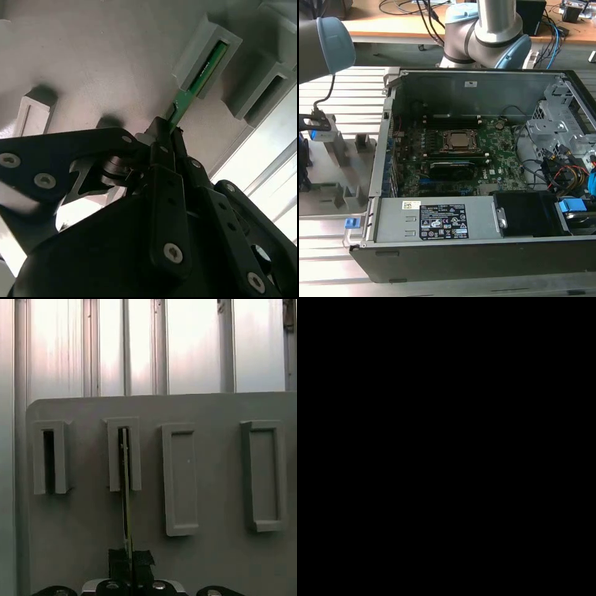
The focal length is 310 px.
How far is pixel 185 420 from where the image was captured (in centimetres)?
17.5

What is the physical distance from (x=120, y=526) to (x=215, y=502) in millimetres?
54

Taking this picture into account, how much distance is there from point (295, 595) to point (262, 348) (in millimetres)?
142

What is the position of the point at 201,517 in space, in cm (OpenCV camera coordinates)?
(2.9, 3.8, 17.7)

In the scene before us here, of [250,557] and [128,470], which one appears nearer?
[128,470]

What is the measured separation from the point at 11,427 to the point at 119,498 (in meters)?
0.073

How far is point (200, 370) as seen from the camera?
18.7 cm

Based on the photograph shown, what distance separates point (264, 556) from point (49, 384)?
0.155 meters

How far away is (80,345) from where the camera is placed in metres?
0.177

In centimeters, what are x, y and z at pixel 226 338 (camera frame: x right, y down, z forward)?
(4.6, -6.5, 19.2)

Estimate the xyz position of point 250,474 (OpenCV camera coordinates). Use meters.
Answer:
(0.053, 0.014, 0.173)

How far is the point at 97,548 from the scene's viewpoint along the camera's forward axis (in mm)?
169

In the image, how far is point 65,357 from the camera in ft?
0.576

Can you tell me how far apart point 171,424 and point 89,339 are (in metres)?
0.070

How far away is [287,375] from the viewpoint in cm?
19.7

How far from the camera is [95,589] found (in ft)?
0.359

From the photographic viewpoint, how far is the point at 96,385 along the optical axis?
18.0cm

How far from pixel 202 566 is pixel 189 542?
0.015 m

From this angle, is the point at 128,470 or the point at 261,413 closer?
the point at 128,470

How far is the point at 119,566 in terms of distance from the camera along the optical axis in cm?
13.6
